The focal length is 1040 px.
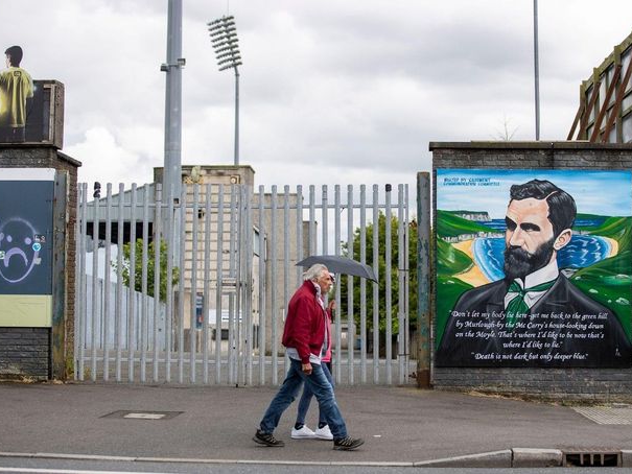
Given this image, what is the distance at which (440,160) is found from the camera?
14.3m

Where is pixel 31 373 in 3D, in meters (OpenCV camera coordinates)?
(-4.00, 1.92, 14.73)

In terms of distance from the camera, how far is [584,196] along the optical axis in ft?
46.8

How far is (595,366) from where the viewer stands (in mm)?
14175

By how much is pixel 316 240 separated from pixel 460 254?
6.44 ft

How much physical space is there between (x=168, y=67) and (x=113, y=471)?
24.8 metres

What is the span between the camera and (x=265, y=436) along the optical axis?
9.77 m

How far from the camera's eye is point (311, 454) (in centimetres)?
946

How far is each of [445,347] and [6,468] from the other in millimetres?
7201

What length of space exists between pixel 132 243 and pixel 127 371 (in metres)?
2.08

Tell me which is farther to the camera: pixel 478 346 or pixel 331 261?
pixel 478 346

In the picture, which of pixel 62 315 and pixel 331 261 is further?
pixel 62 315

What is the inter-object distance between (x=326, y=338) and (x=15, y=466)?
130 inches

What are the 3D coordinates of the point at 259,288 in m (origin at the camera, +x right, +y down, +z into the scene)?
(-0.78, 0.72, 14.51)

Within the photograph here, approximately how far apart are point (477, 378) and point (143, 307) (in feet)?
15.3

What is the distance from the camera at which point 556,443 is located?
9932 millimetres

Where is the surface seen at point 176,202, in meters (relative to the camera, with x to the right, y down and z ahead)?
(-2.04, -0.51, 15.23)

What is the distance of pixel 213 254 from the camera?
1550 centimetres

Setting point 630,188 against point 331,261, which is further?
point 630,188

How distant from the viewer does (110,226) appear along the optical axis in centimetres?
1470

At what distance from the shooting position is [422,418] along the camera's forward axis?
1168 centimetres
